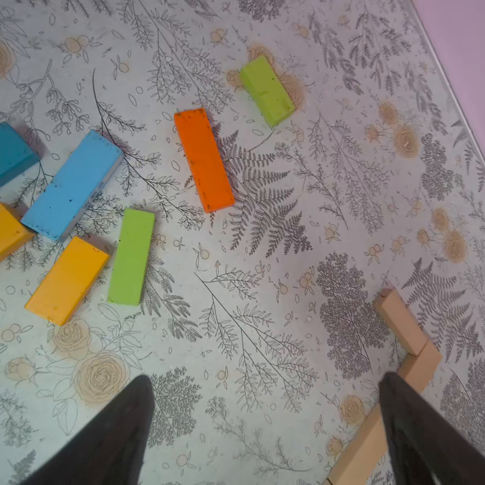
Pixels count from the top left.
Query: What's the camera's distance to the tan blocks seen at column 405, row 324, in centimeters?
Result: Depth: 31.4 cm.
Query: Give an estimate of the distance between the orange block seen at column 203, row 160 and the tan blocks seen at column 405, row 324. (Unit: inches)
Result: About 11.0 in, straight-line.
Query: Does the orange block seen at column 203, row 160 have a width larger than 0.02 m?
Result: yep
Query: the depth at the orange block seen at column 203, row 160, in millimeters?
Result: It's about 256 mm away.
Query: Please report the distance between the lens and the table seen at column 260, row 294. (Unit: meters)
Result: Around 0.277 m.
